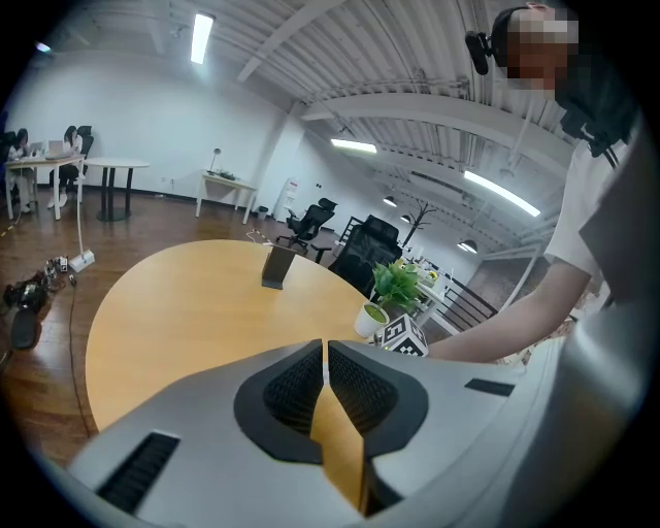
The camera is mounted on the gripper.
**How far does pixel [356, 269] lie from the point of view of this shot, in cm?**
about 142.0 centimeters

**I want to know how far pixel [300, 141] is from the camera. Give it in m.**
about 3.425 meters

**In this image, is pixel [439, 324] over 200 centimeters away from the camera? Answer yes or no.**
yes

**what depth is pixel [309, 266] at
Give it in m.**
about 0.862 meters

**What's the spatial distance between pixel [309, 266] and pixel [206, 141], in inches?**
about 140.4 inches

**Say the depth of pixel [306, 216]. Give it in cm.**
about 249.9 centimeters

